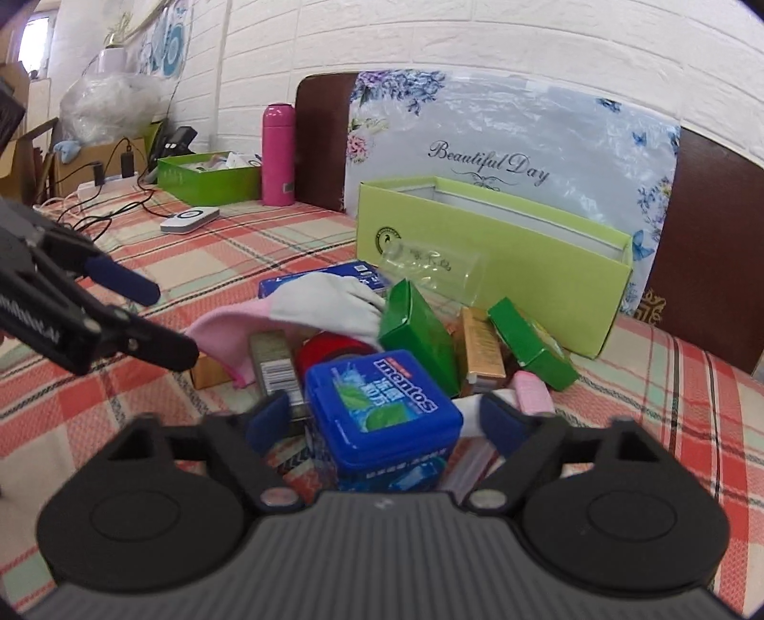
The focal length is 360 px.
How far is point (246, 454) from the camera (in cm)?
7.0
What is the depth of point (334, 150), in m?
0.573
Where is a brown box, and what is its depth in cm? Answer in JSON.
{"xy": [478, 349], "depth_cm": 22.1}
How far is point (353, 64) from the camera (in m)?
0.513
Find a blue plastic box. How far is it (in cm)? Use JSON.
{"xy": [383, 427], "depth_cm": 12.5}
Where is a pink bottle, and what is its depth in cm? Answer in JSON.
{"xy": [277, 170], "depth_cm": 59.9}
